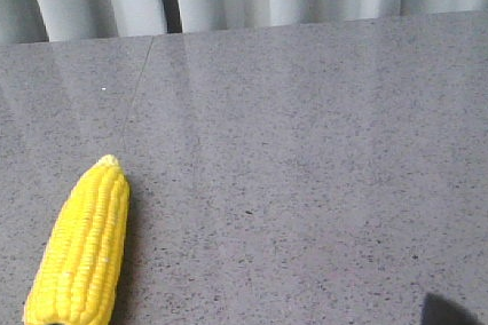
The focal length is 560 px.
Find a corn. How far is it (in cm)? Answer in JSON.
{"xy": [73, 292], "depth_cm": 32.4}
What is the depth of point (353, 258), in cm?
39.0
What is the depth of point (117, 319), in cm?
36.4
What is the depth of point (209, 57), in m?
0.655
